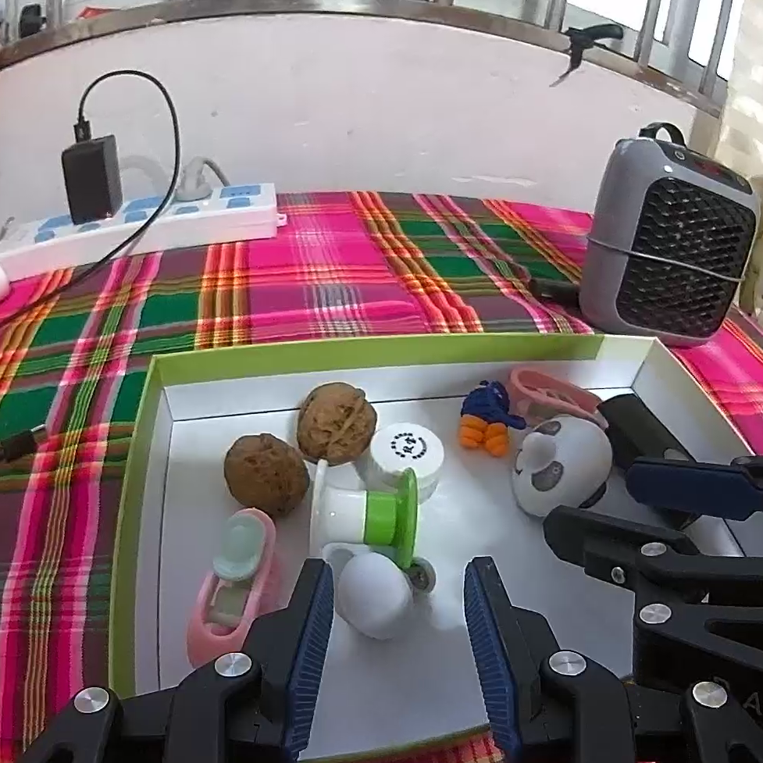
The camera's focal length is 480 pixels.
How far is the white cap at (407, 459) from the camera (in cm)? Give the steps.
Physical size ≈ 2.6 cm
Opposite edges: (368, 448), (440, 469)
Apparent size = √((440 - 368)² + (469 - 448)²) = 75 px
Depth = focal length · physical size / apparent size = 480 · 2.6 / 75 = 16.6 cm
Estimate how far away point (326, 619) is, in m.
0.107
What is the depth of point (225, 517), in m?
0.162
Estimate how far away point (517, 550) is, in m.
0.168
